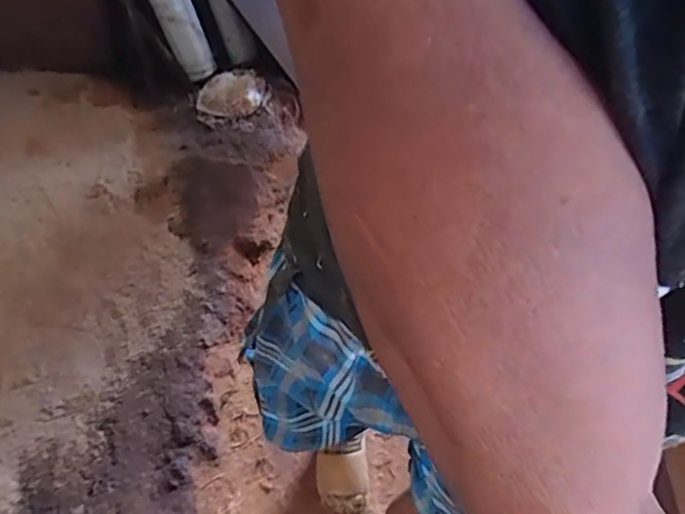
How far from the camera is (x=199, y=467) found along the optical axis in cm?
114.0

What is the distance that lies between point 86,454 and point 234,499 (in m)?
0.319

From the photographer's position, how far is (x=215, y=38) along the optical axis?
182.4cm

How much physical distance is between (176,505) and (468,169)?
3.678 ft

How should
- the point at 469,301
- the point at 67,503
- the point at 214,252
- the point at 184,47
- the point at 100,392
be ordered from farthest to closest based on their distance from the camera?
the point at 184,47
the point at 214,252
the point at 100,392
the point at 67,503
the point at 469,301

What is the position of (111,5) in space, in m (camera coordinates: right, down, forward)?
(-0.674, -0.729, 1.661)

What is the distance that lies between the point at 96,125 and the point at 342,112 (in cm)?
177.4

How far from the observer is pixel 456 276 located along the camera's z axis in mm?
162

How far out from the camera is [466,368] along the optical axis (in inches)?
6.83

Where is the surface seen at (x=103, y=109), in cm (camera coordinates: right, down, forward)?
(-75.4, -46.6, 178.1)

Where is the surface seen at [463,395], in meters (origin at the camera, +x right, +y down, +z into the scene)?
(0.037, 0.042, 0.178)

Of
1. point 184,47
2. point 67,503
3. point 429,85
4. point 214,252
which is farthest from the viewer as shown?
point 184,47

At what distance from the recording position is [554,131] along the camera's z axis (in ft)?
0.476

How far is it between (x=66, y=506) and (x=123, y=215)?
0.723m

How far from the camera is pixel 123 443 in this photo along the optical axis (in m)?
1.139

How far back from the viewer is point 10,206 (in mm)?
1453

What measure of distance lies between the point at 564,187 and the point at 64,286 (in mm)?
1408

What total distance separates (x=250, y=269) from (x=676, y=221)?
4.263 ft

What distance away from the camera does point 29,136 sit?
1.649m

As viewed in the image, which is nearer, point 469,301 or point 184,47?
point 469,301

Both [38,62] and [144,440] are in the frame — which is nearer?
[144,440]

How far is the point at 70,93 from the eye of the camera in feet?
5.972

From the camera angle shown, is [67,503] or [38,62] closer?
[67,503]
